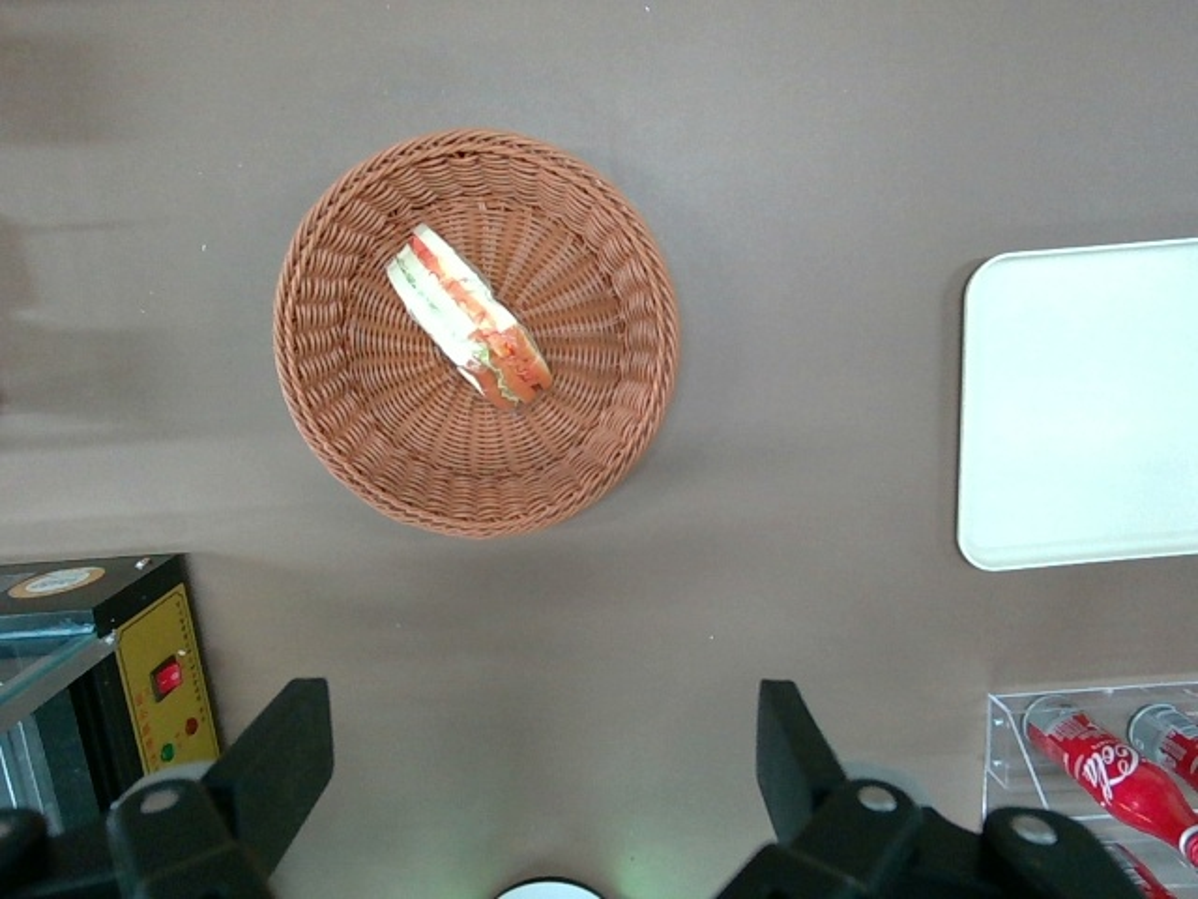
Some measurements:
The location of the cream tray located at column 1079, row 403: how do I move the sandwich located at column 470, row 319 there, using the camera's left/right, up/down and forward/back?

Right 481 millimetres / down 43 millimetres / forward 135 millimetres

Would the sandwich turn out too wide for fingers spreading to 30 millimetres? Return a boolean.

True

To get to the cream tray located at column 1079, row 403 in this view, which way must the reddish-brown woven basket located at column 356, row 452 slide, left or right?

Right

